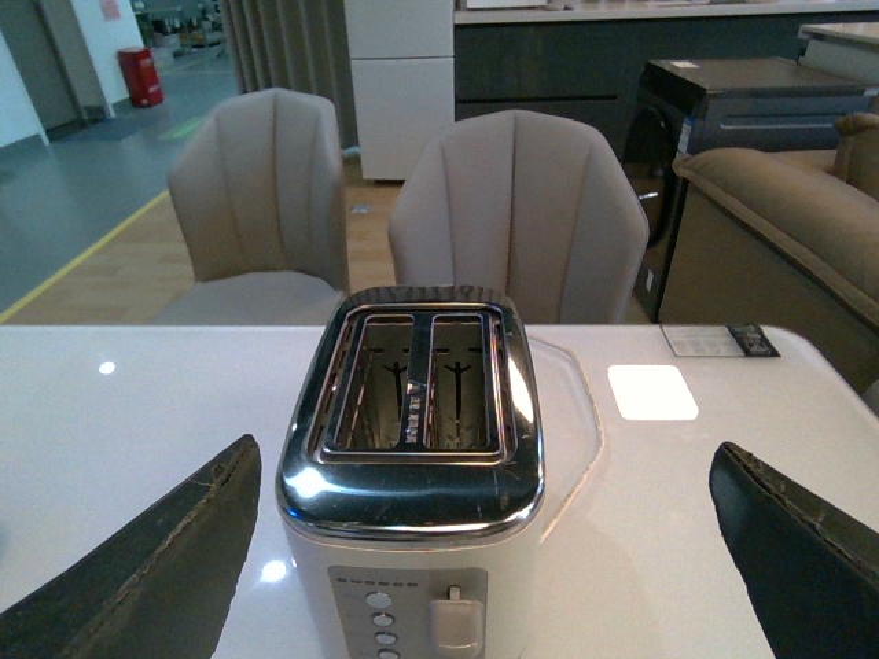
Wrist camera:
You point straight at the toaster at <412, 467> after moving 2.3cm to the left and 14.1cm down.
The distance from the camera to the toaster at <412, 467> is 29.7cm.
